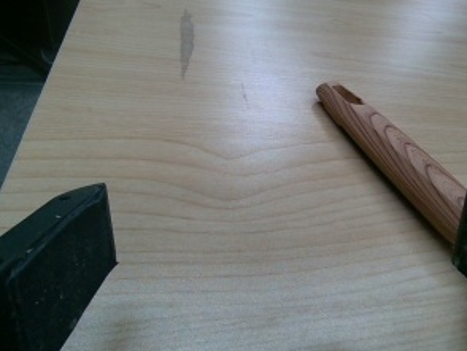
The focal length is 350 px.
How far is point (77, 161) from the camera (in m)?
0.15
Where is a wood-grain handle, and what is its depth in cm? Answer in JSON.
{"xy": [434, 191], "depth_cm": 14.5}
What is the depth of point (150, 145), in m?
0.16
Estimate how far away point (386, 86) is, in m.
0.23
